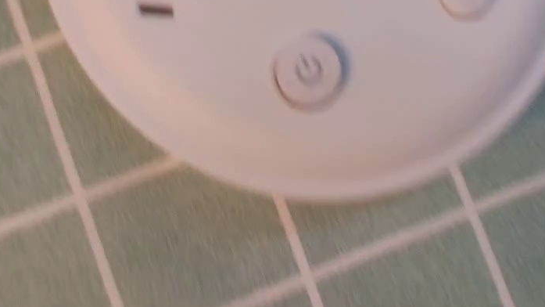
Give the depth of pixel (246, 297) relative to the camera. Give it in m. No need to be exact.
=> The depth is 0.19 m.
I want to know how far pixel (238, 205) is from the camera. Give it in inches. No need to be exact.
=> Roughly 7 in from the viewpoint.
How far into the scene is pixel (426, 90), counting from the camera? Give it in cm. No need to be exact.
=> About 16 cm from the camera.
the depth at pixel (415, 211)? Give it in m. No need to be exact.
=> Approximately 0.19 m.
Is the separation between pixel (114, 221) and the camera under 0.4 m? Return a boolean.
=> true
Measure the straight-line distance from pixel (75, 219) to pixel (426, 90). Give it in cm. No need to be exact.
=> Roughly 9 cm.
